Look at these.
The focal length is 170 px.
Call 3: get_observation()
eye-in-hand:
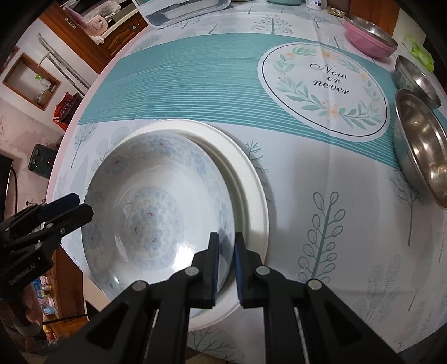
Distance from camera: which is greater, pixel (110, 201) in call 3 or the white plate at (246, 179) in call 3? Of pixel (110, 201) in call 3 and the white plate at (246, 179) in call 3, the one sitting further away is pixel (110, 201) in call 3.
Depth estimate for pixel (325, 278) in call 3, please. Pixel (325, 278) in call 3 has a depth from the camera of 12.3 cm.
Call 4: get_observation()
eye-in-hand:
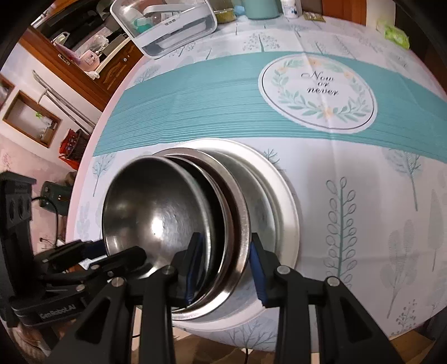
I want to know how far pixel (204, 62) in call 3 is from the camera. Looking through the camera, pixel (204, 62) in call 3 is about 21.0 cm away.
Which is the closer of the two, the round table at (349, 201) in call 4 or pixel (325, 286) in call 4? Between the round table at (349, 201) in call 4 and pixel (325, 286) in call 4, the one that comes first in depth is pixel (325, 286) in call 4.
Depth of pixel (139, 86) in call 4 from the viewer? Measured from the camera, pixel (139, 86) in call 4 is 36.0 cm away.
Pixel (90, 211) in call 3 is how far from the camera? Seen from the camera, pixel (90, 211) in call 3 lies at a depth of 12.7 cm.
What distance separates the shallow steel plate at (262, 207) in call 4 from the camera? Relative to the camera, the shallow steel plate at (262, 207) in call 4 sits at a depth of 15.8 cm.
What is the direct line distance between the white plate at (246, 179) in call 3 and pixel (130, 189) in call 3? The direct distance between the white plate at (246, 179) in call 3 and pixel (130, 189) in call 3 works out to 12.5 cm.
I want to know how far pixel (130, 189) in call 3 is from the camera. The depth at pixel (130, 189) in call 3 is 16.7 cm.
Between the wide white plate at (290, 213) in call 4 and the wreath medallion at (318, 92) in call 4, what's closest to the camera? Of the wide white plate at (290, 213) in call 4 and the wreath medallion at (318, 92) in call 4, the one in front from the camera's view is the wide white plate.
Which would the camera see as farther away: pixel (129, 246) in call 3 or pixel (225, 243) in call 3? Of pixel (129, 246) in call 3 and pixel (225, 243) in call 3, the one farther from the camera is pixel (129, 246) in call 3.
